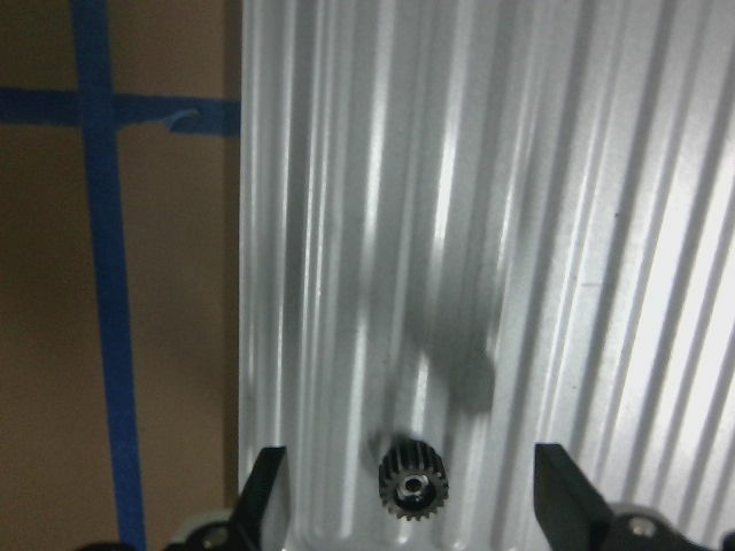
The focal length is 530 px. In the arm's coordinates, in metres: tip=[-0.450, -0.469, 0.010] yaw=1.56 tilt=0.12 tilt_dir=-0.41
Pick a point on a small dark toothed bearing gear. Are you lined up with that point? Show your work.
Small dark toothed bearing gear: at (411, 476)
Going straight down, the gripper lands at: (408, 452)
Error right in the image: about 0.001 m
Error up in the image: about -0.008 m
Image right, in the arm's axes = (cos(yaw), sin(yaw)) = (cos(1.56), sin(1.56)) = (0.011, 1.000)
Image up, in the arm's axes = (-sin(yaw), cos(yaw)) = (-1.000, 0.011)
Move = error right * image right + error up * image up = 0.001 * (0.011, 1.000) + (-0.008) * (-1.000, 0.011) = (0.008, 0.001) m
Goal = tip + move = (-0.450, -0.469) + (0.008, 0.001) = (-0.442, -0.468) m
Distance to move = sqrt(0.008^2 + 0.001^2) = 0.008 m
Lined up (within 0.02 m)? 0.008 < 0.02, so yes
